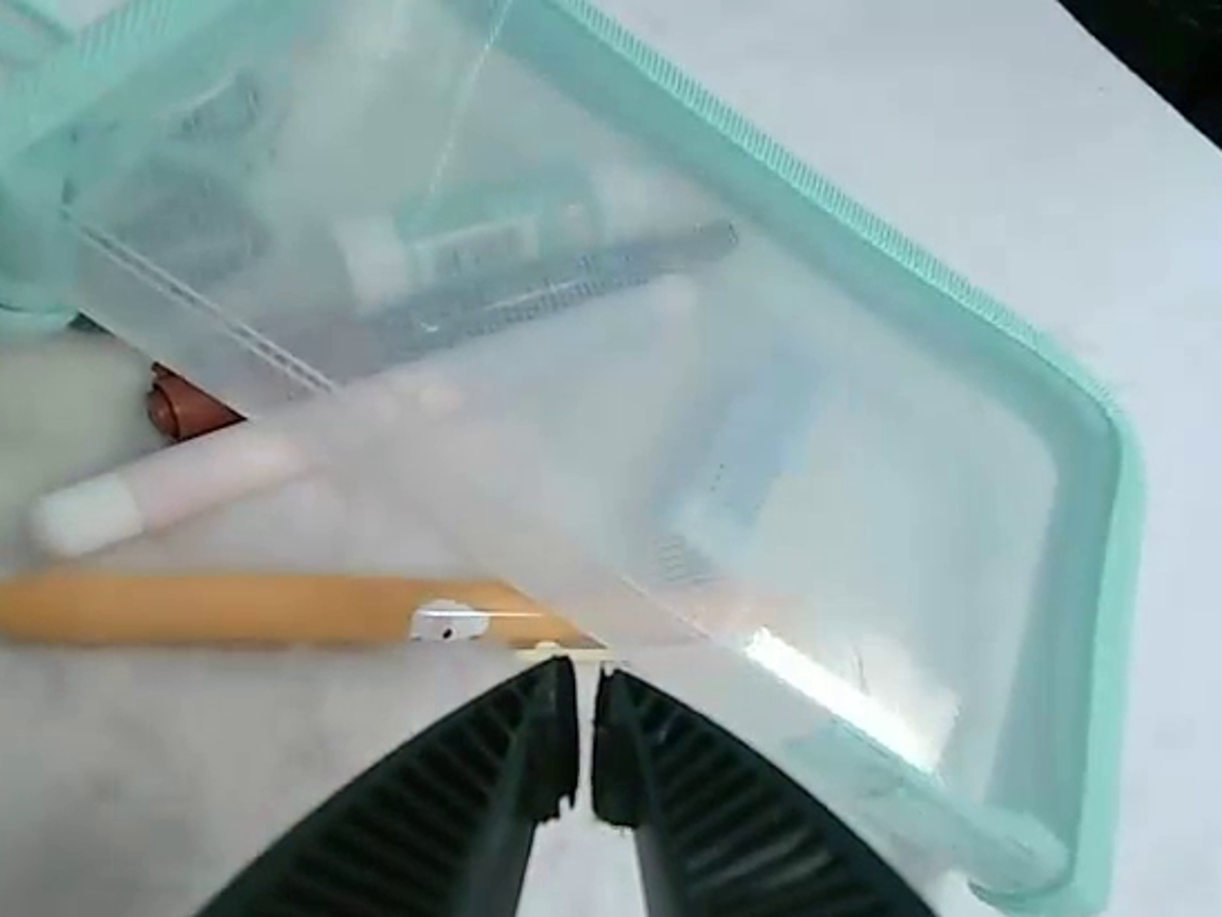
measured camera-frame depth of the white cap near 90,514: 16.1cm
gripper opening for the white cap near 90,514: 1.1cm
